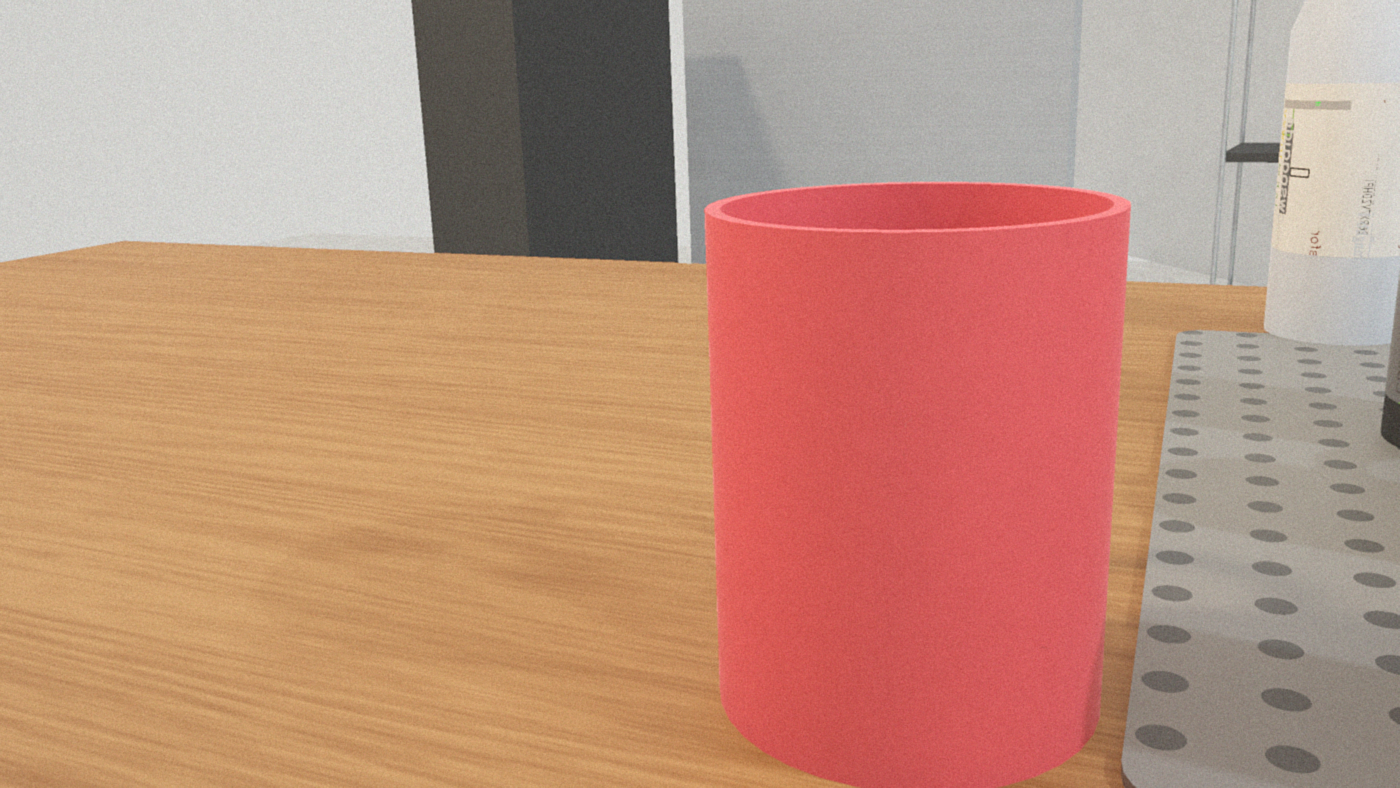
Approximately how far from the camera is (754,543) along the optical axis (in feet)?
0.78

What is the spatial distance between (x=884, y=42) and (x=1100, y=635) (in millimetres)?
1806

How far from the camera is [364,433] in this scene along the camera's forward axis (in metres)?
0.48

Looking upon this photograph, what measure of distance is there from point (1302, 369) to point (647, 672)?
35.9cm

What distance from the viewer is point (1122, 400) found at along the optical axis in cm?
48.6

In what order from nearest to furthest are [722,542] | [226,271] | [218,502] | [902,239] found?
[902,239] → [722,542] → [218,502] → [226,271]

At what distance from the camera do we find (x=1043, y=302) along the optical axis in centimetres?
21.1

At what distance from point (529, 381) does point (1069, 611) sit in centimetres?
35.0

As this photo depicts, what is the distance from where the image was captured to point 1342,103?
52.7 cm

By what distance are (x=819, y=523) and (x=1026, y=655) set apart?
0.05m

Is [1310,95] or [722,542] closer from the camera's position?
[722,542]

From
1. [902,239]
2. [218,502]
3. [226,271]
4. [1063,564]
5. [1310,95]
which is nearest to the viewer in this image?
[902,239]

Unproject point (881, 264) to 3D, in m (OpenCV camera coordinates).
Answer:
(0.031, -0.022, 0.207)

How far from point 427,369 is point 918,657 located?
0.39 m

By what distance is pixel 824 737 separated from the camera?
0.774 feet

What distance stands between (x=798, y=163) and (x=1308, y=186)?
5.023ft

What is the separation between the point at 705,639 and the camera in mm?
297

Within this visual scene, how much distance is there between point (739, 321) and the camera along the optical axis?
9.00 inches

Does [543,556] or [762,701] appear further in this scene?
[543,556]

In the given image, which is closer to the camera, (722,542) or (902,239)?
(902,239)

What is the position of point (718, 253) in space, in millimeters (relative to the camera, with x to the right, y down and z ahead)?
(4, -27, 233)

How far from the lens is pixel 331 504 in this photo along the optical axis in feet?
1.31

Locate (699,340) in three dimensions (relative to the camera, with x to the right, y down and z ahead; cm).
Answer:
(0.0, -2.7, 61.4)
